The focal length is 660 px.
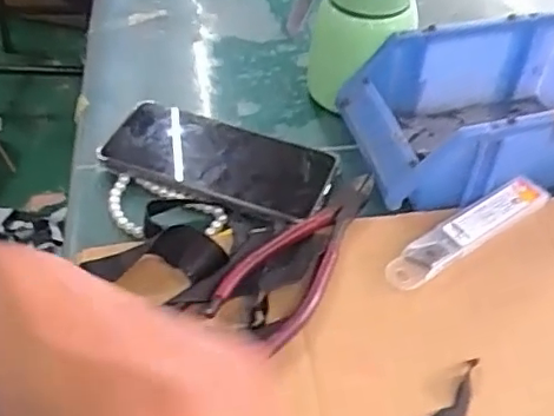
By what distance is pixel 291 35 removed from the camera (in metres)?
0.62

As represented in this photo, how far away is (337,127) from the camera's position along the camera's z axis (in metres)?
0.53

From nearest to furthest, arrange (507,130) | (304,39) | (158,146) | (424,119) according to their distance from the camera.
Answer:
(507,130) → (158,146) → (424,119) → (304,39)

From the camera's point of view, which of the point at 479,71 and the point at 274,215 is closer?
the point at 274,215

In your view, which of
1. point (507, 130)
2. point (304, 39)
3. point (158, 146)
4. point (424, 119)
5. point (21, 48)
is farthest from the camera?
point (21, 48)

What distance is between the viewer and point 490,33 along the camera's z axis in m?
0.50

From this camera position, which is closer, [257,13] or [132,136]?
[132,136]

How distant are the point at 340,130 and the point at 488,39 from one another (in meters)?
0.13

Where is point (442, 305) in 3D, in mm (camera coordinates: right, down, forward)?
(96, 57, 389)

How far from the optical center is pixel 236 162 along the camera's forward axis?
475mm

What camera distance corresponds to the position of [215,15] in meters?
0.65

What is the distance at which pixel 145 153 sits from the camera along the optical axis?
0.47m

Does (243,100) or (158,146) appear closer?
(158,146)

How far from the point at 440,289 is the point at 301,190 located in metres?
0.12

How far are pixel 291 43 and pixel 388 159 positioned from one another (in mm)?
218

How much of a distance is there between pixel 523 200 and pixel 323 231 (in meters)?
0.14

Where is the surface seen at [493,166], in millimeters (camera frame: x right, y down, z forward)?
(137, -26, 427)

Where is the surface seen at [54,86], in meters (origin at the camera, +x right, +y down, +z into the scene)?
(-0.631, -0.345, 1.847)

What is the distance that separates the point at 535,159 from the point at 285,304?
0.20m

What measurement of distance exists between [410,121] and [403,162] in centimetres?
11.0

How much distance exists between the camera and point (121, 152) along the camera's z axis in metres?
0.47

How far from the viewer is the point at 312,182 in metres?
0.46

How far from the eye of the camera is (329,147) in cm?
51.0
